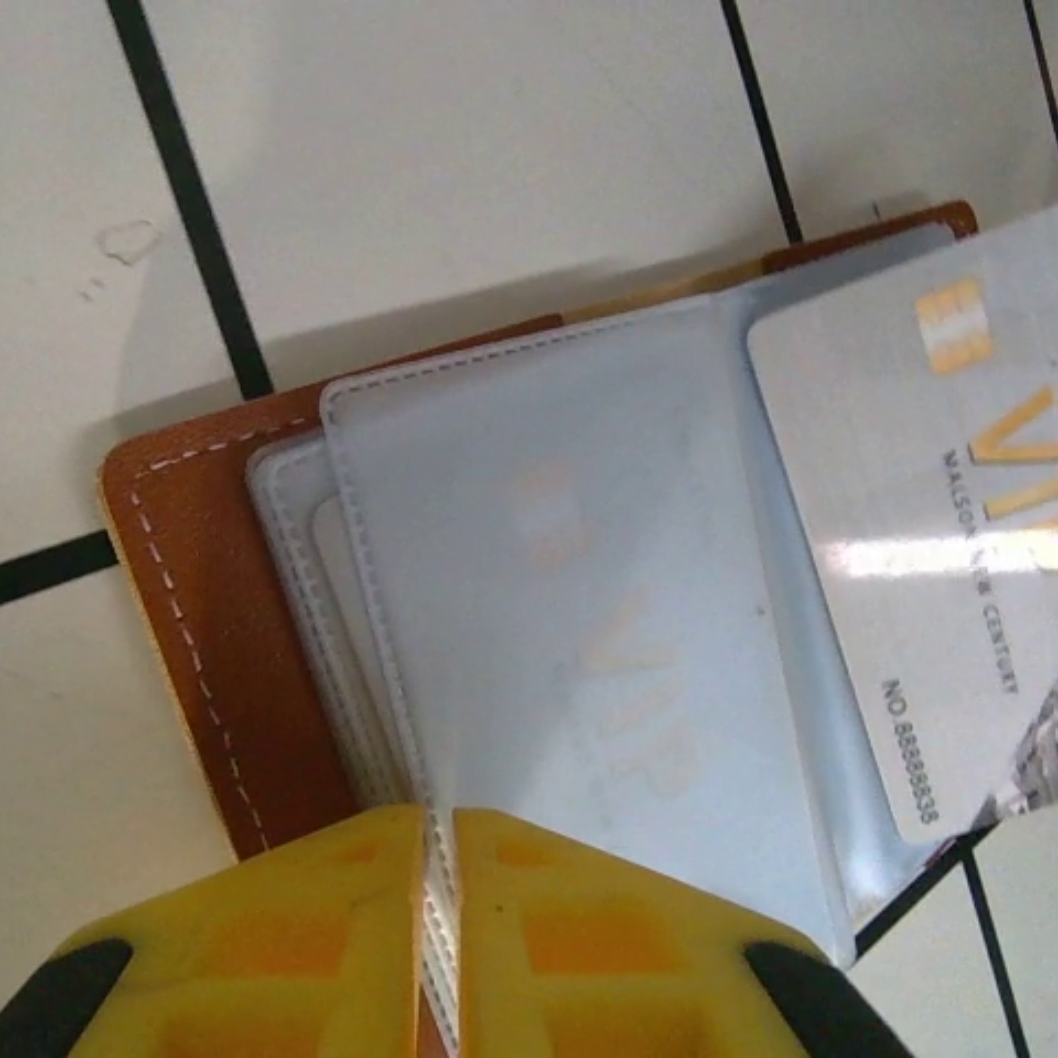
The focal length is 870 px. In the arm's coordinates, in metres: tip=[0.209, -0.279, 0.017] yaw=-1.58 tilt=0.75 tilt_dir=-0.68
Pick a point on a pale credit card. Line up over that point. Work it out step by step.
Pale credit card: pixel (944, 395)
Spot straight below the gripper: (388, 832)
Error right in the picture ≈ 0.069 m
Error up in the picture ≈ 0.056 m
Picture right, in the arm's axes = (cos(yaw), sin(yaw)) = (cos(-1.58), sin(-1.58)) = (-0.009, -1.000)
Picture up, in the arm's axes = (-sin(yaw), cos(yaw)) = (1.000, -0.009)
Move = error right × picture right + error up × picture up = 0.069 × (-0.009, -1.000) + 0.056 × (1.000, -0.009) = (0.055, -0.070) m
Target = tip + move = (0.209, -0.279) + (0.055, -0.070) = (0.264, -0.349) m
Distance to move = √(0.055² + (-0.070)²) = 0.089 m
Lined up before moving (within 0.02 m)? 0.089 ≥ 0.02, so no
